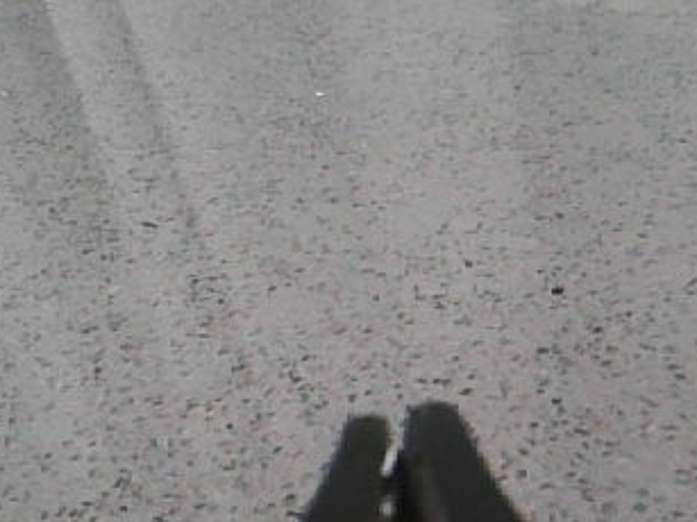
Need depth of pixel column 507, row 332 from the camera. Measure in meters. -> Looks like 0.264 m.
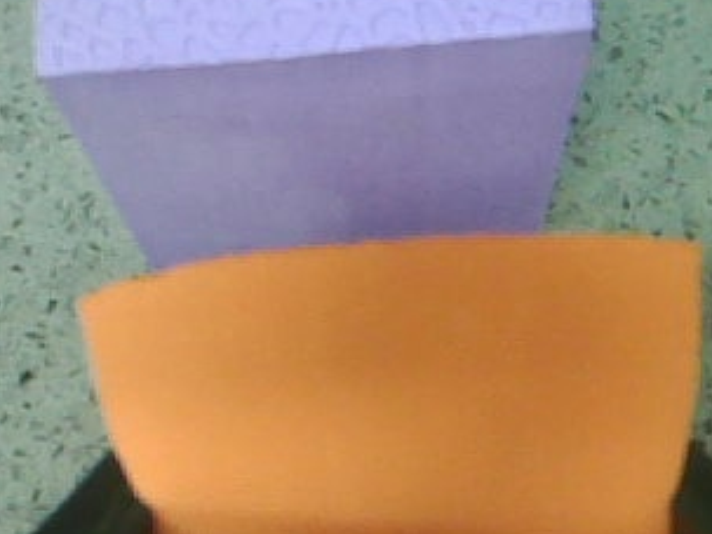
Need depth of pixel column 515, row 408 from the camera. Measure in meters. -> Looks like 0.101 m.
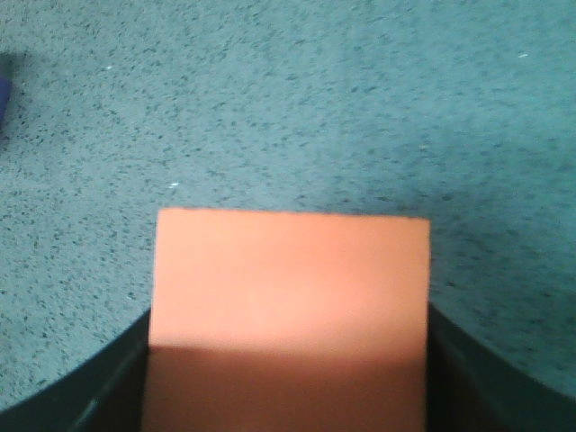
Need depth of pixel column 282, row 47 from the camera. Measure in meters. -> Looks like 0.266 m.
